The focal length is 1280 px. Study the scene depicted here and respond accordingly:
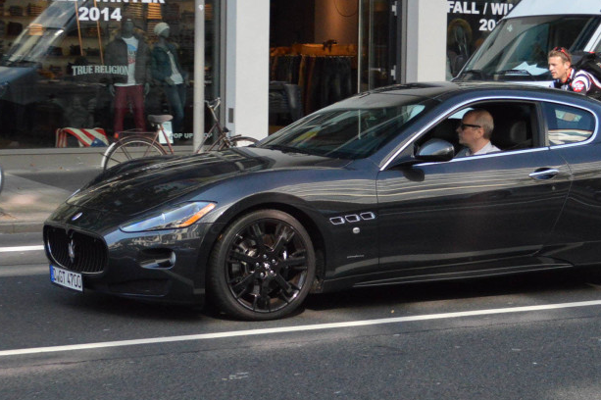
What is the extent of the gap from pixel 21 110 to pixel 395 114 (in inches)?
389

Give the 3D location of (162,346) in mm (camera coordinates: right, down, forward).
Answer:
(-780, 827, 7242)

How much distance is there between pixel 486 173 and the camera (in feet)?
27.9

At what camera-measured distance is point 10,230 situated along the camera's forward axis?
12.6 metres

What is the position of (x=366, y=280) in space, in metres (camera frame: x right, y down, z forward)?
(0.42, 0.52, 8.18)

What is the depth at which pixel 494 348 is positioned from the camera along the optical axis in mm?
7263

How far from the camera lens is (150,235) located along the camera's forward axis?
7.61 metres

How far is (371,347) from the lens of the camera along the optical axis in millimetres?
7279

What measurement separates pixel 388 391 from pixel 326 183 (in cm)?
201

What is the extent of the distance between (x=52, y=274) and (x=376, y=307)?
2132 mm

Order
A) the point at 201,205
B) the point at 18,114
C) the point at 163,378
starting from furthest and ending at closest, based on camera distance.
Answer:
the point at 18,114 → the point at 201,205 → the point at 163,378

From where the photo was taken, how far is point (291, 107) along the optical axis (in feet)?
64.5

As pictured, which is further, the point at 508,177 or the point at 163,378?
the point at 508,177

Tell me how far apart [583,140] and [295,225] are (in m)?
2.36

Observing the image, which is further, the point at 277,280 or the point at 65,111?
the point at 65,111

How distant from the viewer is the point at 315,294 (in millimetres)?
8807

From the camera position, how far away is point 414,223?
8206 millimetres

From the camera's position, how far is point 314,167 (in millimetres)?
8146

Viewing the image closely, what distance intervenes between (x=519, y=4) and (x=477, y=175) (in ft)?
20.0

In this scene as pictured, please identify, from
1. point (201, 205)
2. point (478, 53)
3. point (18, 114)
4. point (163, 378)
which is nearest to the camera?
point (163, 378)

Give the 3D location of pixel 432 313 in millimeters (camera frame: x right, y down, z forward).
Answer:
(858, 734, 8291)

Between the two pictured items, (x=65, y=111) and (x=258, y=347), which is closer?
(x=258, y=347)

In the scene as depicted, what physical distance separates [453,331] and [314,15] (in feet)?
41.5
